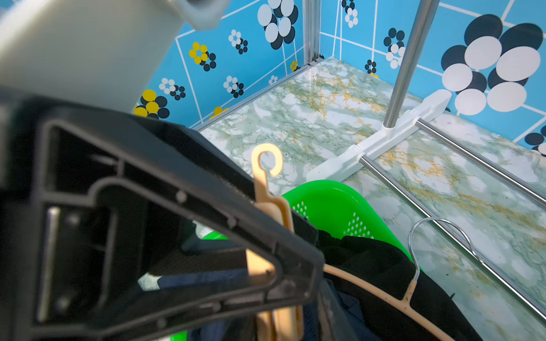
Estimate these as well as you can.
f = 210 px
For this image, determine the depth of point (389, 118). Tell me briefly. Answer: Maybe 39.4 cm.
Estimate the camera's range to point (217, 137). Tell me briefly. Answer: Approximately 54.3 cm.
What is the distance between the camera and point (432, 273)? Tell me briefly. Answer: Depth: 31.0 cm.
